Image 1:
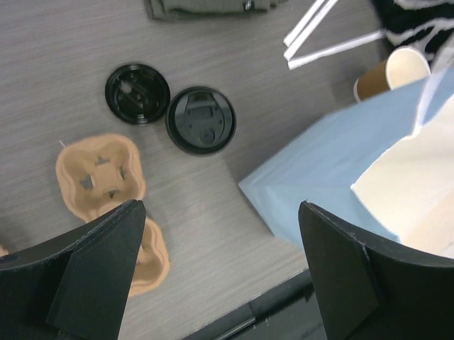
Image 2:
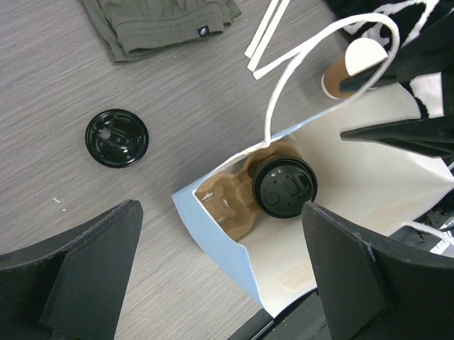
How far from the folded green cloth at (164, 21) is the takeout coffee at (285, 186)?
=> ~0.319 m
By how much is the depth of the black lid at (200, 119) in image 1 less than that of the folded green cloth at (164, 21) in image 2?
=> 0.100 m
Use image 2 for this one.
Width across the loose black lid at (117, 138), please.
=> ~0.088 m
